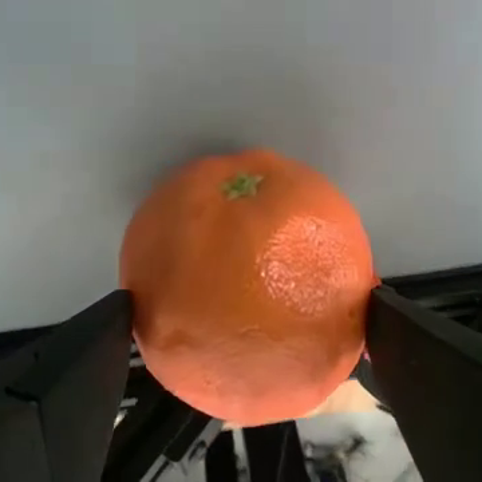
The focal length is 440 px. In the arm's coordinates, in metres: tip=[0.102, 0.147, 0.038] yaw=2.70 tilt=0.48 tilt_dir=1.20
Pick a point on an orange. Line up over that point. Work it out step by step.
Orange: pixel (248, 281)
Going straight down, the gripper lands at: (259, 312)
Offset right in the image ≈ -0.005 m
Offset up in the image ≈ 0.022 m
Image right, in the arm's axes = (cos(yaw), sin(yaw)) = (cos(2.70), sin(2.70)) = (-0.904, 0.427)
Image up, in the arm's axes = (-sin(yaw), cos(yaw)) = (-0.427, -0.904)
Move = offset right × image right + offset up × image up = -0.005 × (-0.904, 0.427) + 0.022 × (-0.427, -0.904) = (-0.005, -0.022) m
Target = tip + move = (0.102, 0.147) + (-0.005, -0.022) = (0.097, 0.125) m
Distance to move = √((-0.005)² + (-0.022)²) = 0.023 m
Lined up before moving (within 0.02 m)? 0.023 ≥ 0.02, so no
